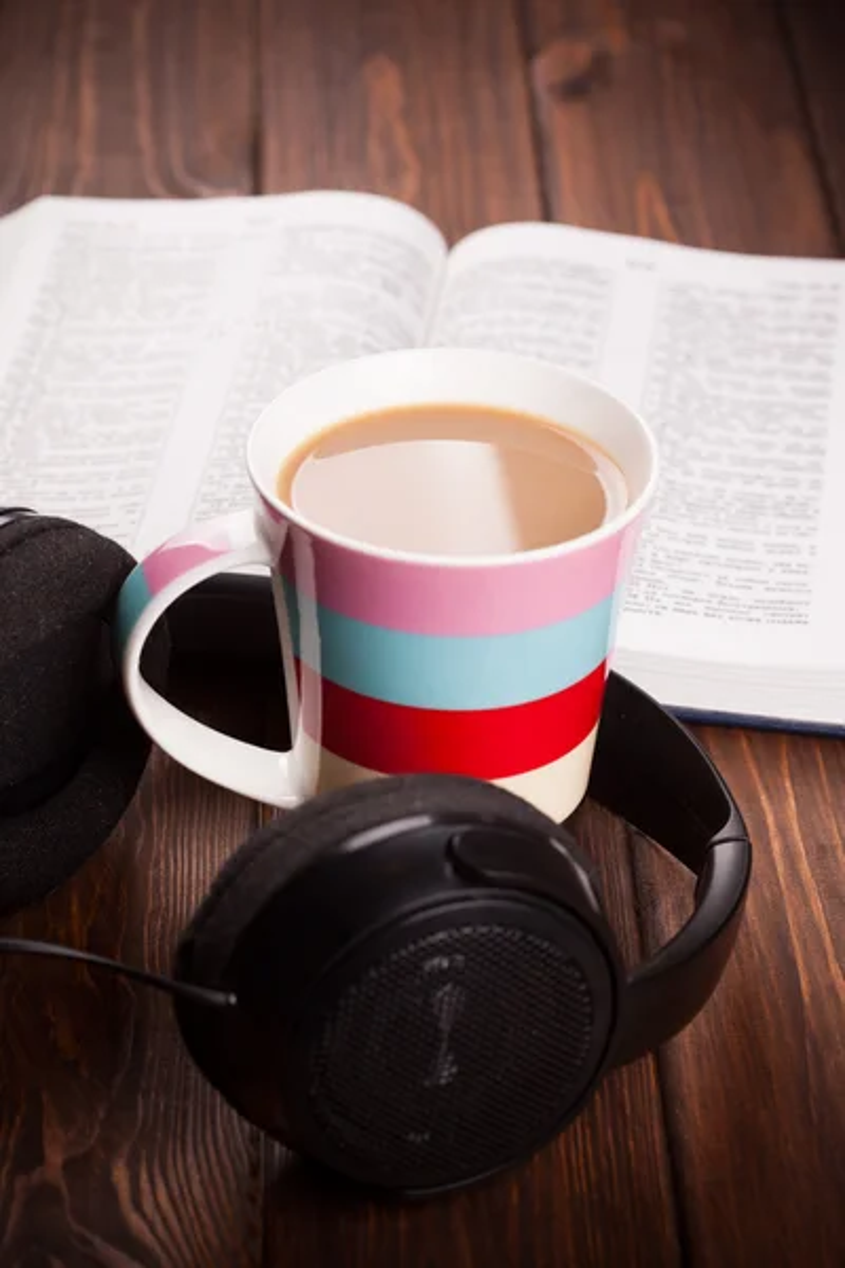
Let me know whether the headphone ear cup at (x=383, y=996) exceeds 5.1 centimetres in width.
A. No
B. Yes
B
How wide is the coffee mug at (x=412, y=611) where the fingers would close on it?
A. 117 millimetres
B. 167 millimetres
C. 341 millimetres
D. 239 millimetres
A
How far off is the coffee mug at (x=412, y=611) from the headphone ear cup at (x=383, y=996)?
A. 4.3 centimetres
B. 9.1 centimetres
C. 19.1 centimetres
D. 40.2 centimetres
B
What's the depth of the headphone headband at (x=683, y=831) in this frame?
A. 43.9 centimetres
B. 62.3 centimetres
B
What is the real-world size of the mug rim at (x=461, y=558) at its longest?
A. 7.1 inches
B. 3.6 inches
B
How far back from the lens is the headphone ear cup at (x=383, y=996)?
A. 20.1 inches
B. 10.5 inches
A
